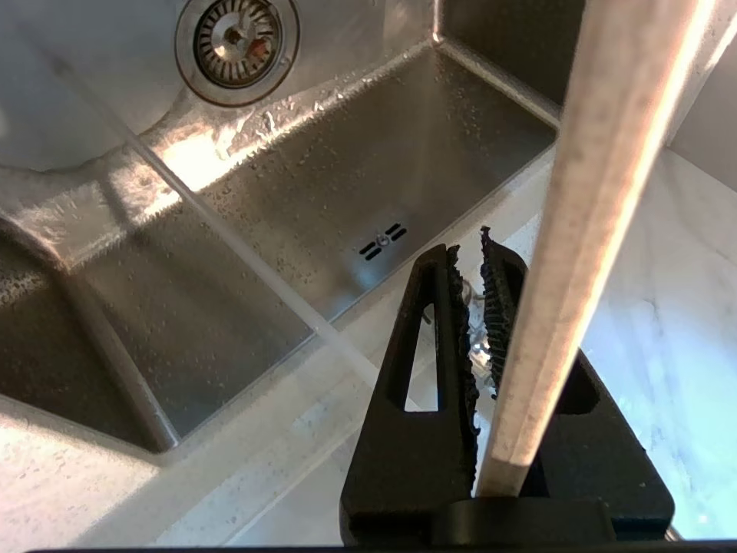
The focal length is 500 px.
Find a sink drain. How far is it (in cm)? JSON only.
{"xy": [235, 33], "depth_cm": 42.3}
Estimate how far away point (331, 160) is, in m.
0.515
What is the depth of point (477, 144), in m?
0.534
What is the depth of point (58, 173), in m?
0.392
